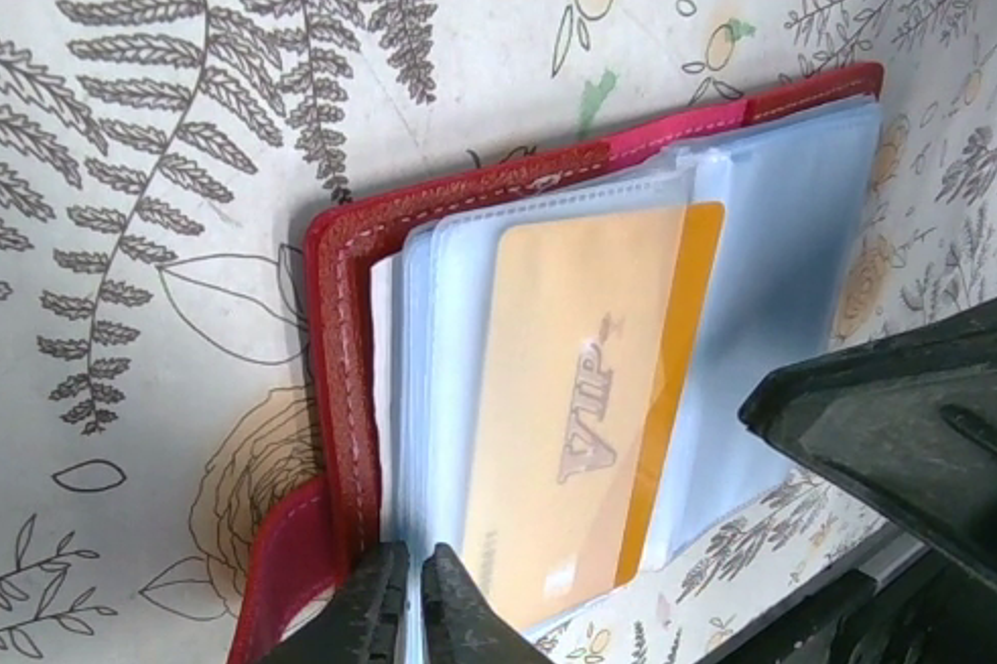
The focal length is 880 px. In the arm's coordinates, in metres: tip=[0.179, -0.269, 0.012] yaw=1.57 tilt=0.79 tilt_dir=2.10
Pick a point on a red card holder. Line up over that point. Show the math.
Red card holder: pixel (317, 533)
Going straight down, the gripper lands at: (385, 543)
Offset right in the picture ~ -0.017 m
Offset up in the picture ~ 0.011 m
Picture right, in the arm's axes = (cos(yaw), sin(yaw)) = (cos(1.57), sin(1.57)) = (0.001, 1.000)
Picture up, in the arm's axes = (-sin(yaw), cos(yaw)) = (-1.000, 0.001)
Move = offset right * picture right + offset up * picture up = -0.017 * (0.001, 1.000) + 0.011 * (-1.000, 0.001) = (-0.011, -0.017) m
New position = tip + move = (0.179, -0.269) + (-0.011, -0.017) = (0.168, -0.286) m
Distance to move = sqrt((-0.011)**2 + (-0.017)**2) = 0.02025 m
Already lined up (within 0.02 m)? 0.02025 >= 0.02, so no
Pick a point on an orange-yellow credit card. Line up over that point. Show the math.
Orange-yellow credit card: pixel (597, 277)
Going straight down, the gripper lands at: (385, 543)
Offset right in the picture ~ 0.037 m
Offset up in the picture ~ 0.043 m
Picture right, in the arm's axes = (cos(yaw), sin(yaw)) = (cos(1.57), sin(1.57)) = (0.001, 1.000)
Picture up, in the arm's axes = (-sin(yaw), cos(yaw)) = (-1.000, 0.001)
Move = offset right * picture right + offset up * picture up = 0.037 * (0.001, 1.000) + 0.043 * (-1.000, 0.001) = (-0.043, 0.037) m
New position = tip + move = (0.179, -0.269) + (-0.043, 0.037) = (0.136, -0.232) m
Distance to move = sqrt((-0.043)**2 + 0.037**2) = 0.057 m
Already lined up (within 0.02 m)? 0.057 >= 0.02, so no
